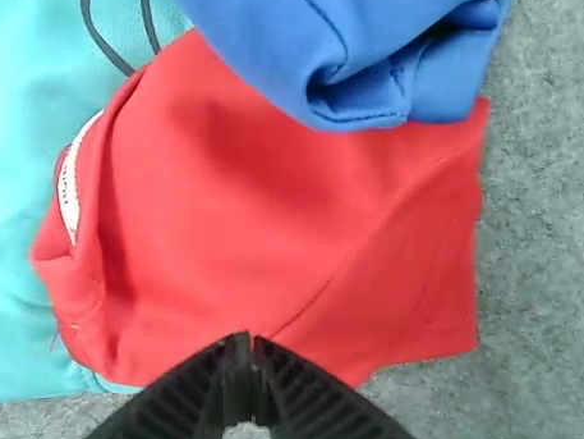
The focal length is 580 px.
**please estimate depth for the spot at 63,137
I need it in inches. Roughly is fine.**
7 inches

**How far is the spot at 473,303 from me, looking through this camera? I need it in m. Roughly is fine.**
0.25 metres

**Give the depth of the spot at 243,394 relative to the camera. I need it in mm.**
117 millimetres

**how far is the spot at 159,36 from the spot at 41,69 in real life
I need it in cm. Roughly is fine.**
4 centimetres

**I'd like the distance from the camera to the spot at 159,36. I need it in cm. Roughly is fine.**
18 centimetres

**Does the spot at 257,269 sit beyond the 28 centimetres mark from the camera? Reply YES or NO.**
NO

